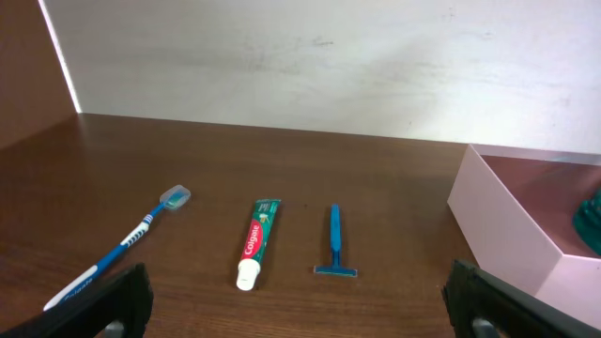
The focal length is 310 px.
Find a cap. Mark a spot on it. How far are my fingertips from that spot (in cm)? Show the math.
Where the fingertips would meet: at (298, 277), depth ~ 9.5 cm
Cap: at (249, 268), depth ~ 28.6 cm
Ahead = object depth - fingertip depth = 28.6 - 9.5 = 19.1 cm
Right of the fingertips ~ -4.8 cm
Down from the fingertips ~ 5.9 cm
Distance = sqrt(ahead**2 + right**2 + down**2) = sqrt(19.1**2 + (-4.8)**2 + 5.9**2) = 20.6 cm
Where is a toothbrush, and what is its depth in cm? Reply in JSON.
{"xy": [176, 196], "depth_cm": 39.1}
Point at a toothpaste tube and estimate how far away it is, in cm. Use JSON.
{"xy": [266, 206], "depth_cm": 38.0}
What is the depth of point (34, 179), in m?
0.43
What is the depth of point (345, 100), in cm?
59.1
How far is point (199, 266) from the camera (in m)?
0.31
